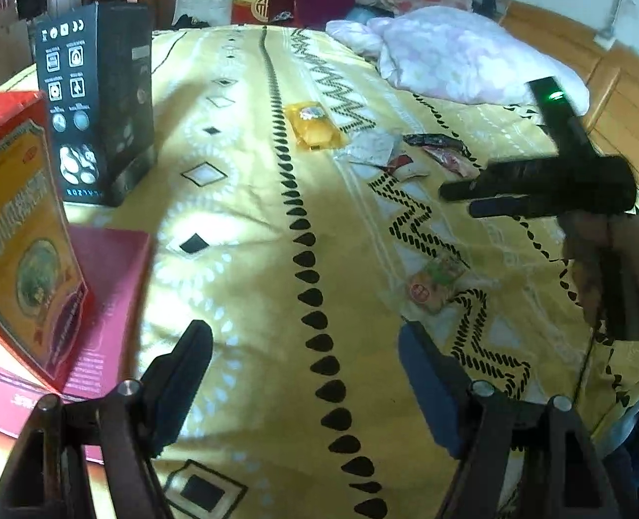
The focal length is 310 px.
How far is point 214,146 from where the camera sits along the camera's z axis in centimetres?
32.7

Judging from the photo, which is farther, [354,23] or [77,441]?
[354,23]

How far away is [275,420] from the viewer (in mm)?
159

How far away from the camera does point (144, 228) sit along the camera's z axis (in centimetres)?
23.1

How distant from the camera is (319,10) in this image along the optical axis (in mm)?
1165

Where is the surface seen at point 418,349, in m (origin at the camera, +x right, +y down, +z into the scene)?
(0.034, 0.030, 0.096)

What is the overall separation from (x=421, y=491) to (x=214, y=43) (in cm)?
96.1

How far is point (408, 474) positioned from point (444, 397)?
11.6 centimetres

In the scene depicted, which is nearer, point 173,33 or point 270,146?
point 270,146

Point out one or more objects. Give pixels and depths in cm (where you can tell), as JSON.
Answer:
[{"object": "black box", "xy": [98, 100], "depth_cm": 16.7}, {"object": "wooden headboard", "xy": [628, 100]}, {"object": "pink box", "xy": [107, 292], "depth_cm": 17.1}, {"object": "yellow patterned bedspread", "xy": [256, 244], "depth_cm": 24.7}, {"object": "yellow packet", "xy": [315, 127], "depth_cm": 36.7}]

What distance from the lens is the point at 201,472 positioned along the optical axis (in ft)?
0.41

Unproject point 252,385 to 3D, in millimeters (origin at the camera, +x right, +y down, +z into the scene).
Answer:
(-40, 77, 172)

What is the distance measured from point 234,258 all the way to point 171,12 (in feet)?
6.27

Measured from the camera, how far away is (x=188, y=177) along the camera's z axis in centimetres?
28.3

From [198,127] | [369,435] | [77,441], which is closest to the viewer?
[77,441]

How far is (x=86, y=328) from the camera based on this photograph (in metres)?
0.15

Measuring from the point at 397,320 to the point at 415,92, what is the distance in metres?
0.63

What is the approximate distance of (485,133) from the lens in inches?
21.62
